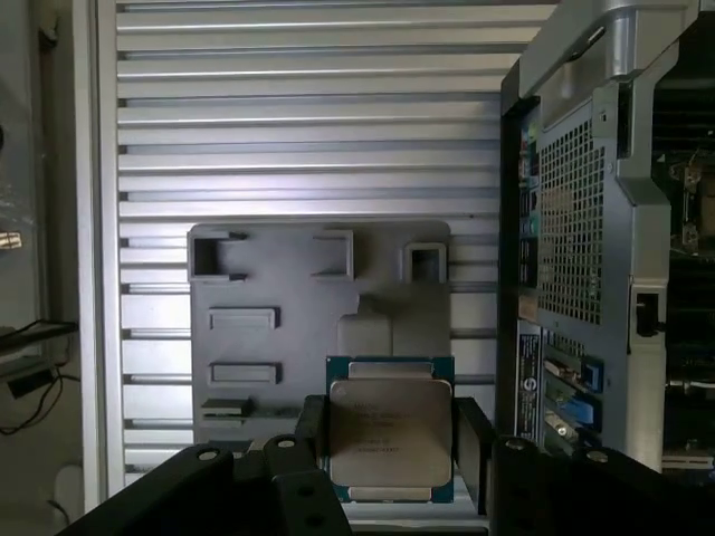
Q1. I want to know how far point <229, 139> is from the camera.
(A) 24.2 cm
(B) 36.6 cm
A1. (B) 36.6 cm

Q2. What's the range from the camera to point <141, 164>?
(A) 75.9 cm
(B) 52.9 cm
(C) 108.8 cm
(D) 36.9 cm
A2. (D) 36.9 cm

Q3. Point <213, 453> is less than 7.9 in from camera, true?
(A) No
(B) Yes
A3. (B) Yes

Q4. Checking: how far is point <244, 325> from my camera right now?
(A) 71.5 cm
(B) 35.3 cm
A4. (B) 35.3 cm

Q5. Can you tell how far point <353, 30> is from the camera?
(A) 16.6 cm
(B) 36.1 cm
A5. (B) 36.1 cm

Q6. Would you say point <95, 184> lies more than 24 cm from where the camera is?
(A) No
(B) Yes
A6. (B) Yes

